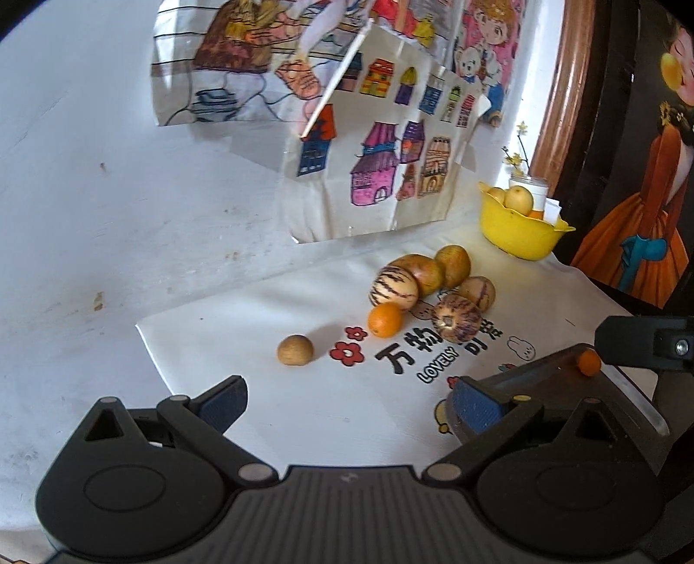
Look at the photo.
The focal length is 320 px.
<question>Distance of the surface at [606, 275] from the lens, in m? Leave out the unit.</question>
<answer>0.838</answer>
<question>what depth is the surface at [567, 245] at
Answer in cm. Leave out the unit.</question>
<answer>82.0</answer>
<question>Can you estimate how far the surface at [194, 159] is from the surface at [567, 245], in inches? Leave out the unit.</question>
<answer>39.2</answer>
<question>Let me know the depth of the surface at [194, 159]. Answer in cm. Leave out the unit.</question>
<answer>23.5</answer>
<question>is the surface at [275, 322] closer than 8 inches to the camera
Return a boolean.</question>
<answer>False</answer>
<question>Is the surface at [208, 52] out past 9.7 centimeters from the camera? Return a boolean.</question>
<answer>True</answer>
